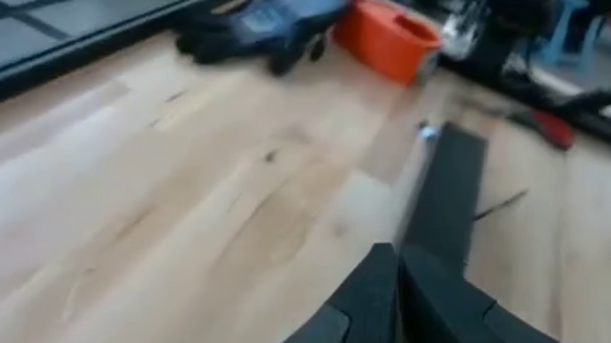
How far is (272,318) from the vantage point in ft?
0.995

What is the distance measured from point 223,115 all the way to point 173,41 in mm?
143

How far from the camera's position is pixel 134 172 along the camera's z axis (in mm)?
376

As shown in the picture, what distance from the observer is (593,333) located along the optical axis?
0.351m

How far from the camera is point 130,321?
11.13 inches

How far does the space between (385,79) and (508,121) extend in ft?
0.590

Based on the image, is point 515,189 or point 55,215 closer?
point 55,215

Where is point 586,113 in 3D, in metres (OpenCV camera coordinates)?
(0.418, -0.088, 0.640)

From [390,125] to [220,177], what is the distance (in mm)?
219

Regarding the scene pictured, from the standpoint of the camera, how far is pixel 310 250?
0.354 meters

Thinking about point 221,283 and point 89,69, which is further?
point 89,69

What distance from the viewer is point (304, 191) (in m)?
0.404

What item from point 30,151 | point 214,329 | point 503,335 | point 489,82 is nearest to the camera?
point 503,335

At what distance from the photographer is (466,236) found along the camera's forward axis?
1.259 ft

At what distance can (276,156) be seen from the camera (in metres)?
0.431

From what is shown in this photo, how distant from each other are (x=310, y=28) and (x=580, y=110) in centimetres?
41.3

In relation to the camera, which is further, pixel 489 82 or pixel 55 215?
pixel 489 82

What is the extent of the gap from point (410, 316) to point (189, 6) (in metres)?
0.560

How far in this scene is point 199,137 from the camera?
0.426 metres

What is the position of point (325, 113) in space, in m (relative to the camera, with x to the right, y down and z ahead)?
(0.024, -0.064, 0.508)

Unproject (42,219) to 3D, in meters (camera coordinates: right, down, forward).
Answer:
(-0.175, 0.033, 0.324)

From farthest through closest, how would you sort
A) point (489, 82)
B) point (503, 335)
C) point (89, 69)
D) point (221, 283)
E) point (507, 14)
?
point (489, 82), point (507, 14), point (89, 69), point (221, 283), point (503, 335)

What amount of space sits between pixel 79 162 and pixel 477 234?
0.344 metres
